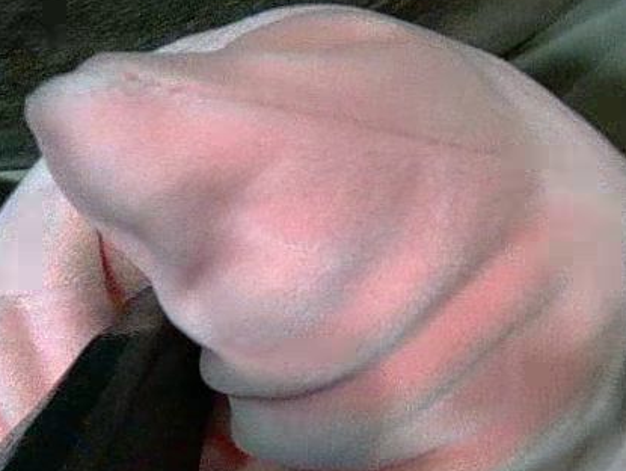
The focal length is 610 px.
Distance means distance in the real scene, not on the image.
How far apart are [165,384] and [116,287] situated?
0.03m

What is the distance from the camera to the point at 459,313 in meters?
0.07

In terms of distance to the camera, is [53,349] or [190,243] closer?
[190,243]

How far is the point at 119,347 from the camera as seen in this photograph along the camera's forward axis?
0.07m

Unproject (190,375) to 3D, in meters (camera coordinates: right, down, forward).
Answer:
(-0.016, 0.018, 0.083)

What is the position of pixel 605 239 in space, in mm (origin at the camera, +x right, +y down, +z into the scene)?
(46, 1, 92)

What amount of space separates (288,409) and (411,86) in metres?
0.04

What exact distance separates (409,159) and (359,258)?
14mm

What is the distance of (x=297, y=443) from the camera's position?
0.260ft

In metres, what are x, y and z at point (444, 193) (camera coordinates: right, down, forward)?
(0.016, -0.005, 0.073)

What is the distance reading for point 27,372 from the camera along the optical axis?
0.10 m

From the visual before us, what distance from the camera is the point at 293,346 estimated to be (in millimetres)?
71

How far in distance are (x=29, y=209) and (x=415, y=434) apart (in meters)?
0.07

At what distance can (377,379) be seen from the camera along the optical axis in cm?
7.3

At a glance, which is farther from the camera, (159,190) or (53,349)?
(53,349)

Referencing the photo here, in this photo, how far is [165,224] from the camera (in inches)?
2.71

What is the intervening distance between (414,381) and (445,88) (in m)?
0.04

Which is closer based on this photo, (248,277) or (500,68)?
(248,277)

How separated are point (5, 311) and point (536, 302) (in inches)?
3.12

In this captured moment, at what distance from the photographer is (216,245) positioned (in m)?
0.07

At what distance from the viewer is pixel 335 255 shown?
0.07 metres
